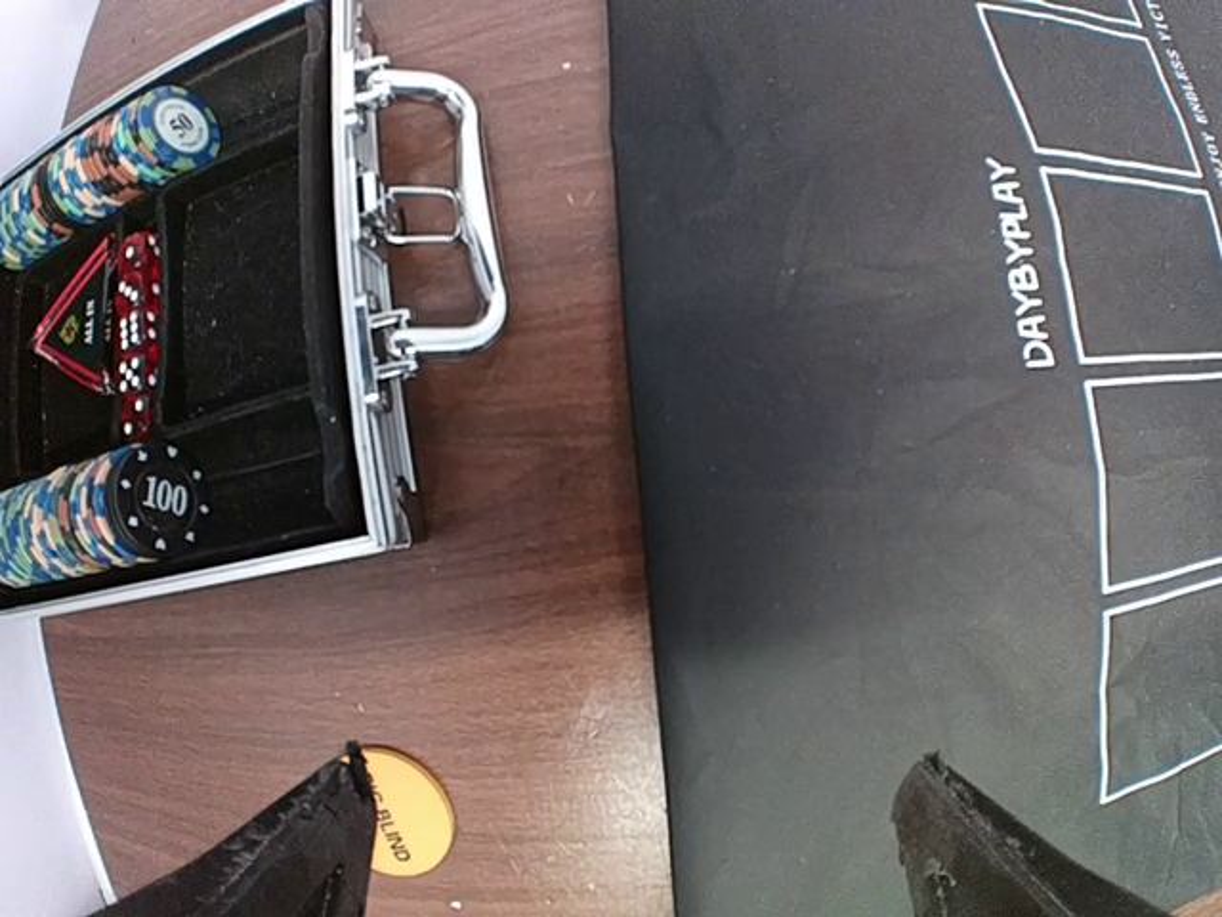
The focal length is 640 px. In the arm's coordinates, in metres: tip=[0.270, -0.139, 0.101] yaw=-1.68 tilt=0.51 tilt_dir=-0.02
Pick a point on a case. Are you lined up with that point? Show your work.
Case: pixel (239, 390)
Going straight down, the gripper lands at: (651, 686)
Gap right in the image: about -0.136 m
Gap up in the image: about 0.089 m
Image right, in the arm's axes = (cos(yaw), sin(yaw)) = (cos(-1.68), sin(-1.68)) = (-0.109, -0.994)
Image up, in the arm's axes = (-sin(yaw), cos(yaw)) = (0.994, -0.109)
Move = gap right * image right + gap up * image up = -0.136 * (-0.109, -0.994) + 0.089 * (0.994, -0.109) = (0.103, 0.125) m
Goal = tip + move = (0.270, -0.139) + (0.103, 0.125) = (0.373, -0.014) m
Distance to move = sqrt(0.103^2 + 0.125^2) = 0.162 m
Lined up (within 0.02 m)? 0.162 >= 0.02, so no
